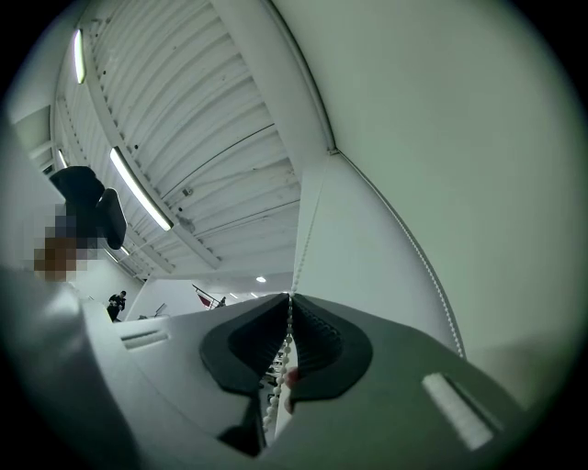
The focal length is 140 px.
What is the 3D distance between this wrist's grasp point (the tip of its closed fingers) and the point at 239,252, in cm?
206.5

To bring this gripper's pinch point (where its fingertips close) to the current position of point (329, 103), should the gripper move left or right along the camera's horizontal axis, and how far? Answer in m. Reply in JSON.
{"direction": "right", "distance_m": 0.157}

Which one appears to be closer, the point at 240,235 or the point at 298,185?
the point at 298,185

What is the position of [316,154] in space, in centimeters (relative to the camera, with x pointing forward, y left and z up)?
(77.3, -14.8, 45.4)

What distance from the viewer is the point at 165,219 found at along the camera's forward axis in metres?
1.230

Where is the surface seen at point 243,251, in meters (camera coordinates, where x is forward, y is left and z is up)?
(1.954, 0.720, -0.317)

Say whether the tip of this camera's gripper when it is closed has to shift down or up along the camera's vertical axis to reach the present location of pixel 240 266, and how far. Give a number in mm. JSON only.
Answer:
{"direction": "down", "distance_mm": 499}

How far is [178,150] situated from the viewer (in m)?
1.019

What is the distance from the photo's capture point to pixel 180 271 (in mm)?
2482

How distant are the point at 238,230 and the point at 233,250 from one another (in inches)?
17.56

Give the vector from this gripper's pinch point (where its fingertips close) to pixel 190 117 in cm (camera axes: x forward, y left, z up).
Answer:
(71.9, 85.9, 100.7)

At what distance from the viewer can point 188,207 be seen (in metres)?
1.484

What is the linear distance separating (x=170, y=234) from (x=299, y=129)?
2.496 m

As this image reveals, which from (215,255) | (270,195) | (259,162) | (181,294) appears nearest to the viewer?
(259,162)

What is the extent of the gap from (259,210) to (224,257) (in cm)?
123.7

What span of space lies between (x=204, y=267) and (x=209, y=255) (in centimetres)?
37.0

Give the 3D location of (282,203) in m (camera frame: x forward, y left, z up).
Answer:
(1.358, 0.095, 0.260)

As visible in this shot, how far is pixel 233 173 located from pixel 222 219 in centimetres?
64.1

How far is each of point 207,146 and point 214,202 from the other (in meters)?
0.608

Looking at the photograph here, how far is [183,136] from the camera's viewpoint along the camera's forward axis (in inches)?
36.71

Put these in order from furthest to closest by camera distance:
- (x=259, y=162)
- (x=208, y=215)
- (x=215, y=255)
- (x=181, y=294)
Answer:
(x=181, y=294) → (x=215, y=255) → (x=208, y=215) → (x=259, y=162)

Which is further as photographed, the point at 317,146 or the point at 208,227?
the point at 208,227

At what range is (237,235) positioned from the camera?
1.740 meters

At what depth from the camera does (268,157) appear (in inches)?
41.55

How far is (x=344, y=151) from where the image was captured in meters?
0.520

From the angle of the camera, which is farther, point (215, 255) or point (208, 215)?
point (215, 255)

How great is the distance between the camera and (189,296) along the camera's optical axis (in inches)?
149.53
